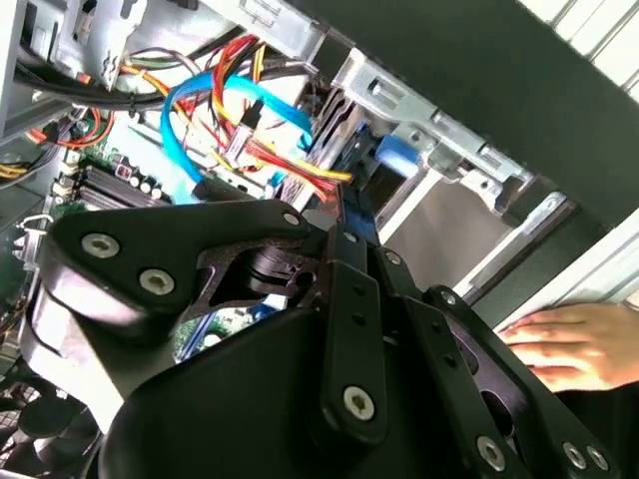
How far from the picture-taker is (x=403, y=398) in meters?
0.080

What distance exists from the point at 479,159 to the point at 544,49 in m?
0.039

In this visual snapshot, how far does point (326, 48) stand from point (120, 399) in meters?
0.110

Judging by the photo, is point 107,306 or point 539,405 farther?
point 539,405

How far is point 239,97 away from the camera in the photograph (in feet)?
0.939

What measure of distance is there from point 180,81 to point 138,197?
0.097 m

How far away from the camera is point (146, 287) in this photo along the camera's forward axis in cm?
6.9

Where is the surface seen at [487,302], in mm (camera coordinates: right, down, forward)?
(74, 28, 171)

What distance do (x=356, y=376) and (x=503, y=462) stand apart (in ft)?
0.093

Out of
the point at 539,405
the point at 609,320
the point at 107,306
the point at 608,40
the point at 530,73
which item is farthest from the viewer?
the point at 609,320

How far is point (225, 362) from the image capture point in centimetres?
6.9

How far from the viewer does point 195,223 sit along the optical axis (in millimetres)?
91

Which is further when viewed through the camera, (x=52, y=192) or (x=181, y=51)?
(x=52, y=192)

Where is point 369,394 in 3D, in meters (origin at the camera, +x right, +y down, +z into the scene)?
(0.009, 0.027, 0.068)

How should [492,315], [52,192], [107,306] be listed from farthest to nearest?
[52,192], [492,315], [107,306]

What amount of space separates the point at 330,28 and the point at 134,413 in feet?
0.365

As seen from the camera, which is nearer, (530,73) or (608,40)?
(530,73)

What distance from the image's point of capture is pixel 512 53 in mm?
119

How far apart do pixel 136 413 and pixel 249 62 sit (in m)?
0.196

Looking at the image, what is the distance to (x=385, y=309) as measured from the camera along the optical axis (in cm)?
10.9

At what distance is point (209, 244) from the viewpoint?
8.8 centimetres

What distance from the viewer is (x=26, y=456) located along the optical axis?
0.310 metres

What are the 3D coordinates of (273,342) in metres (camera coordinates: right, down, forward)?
(-0.009, 0.021, 0.078)
